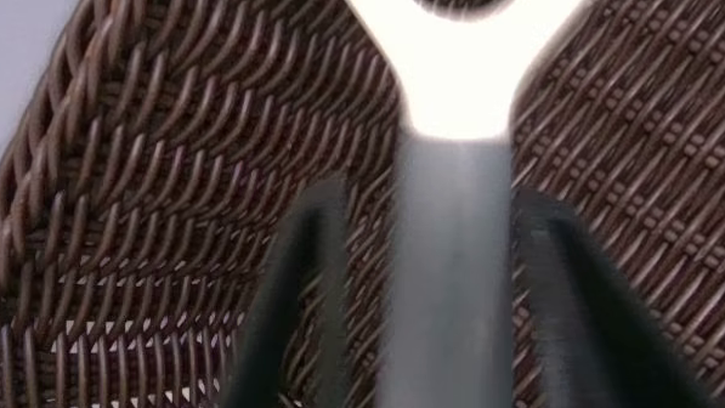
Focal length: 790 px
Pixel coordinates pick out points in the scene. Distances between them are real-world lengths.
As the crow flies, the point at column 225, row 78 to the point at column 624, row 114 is 10.2 centimeters.
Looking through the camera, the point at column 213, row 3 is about 17.1 centimeters away.
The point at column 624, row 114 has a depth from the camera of 20.3 centimeters.
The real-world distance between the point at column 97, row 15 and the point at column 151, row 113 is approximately 2.5 centimeters.
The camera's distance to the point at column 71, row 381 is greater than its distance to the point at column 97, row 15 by 4.1 centimeters.
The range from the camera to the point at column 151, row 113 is 17.8 centimeters.
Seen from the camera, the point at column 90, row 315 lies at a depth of 20.2 centimeters.
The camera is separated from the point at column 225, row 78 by 18.4 centimeters.
